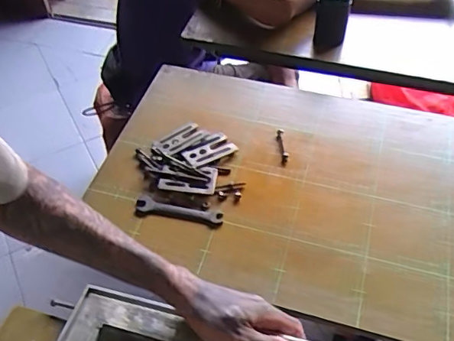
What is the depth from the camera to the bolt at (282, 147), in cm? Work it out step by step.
Edges: (278, 129), (285, 164)
True size across the view ≈ 5.7 cm
Size in the image = √((285 − 278)² + (164 − 129)²) = 36 px
Focal length ≈ 480 px
Distance from the camera = focal length × true size / size in the image = 480 × 5.7 / 36 = 76.0 cm
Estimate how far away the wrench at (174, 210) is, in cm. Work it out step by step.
Edges: (135, 203), (223, 215)
True size across the view ≈ 12.6 cm
Size in the image = √((223 − 135)² + (215 − 203)²) = 89 px
Distance from the camera = focal length × true size / size in the image = 480 × 12.6 / 89 = 68.0 cm
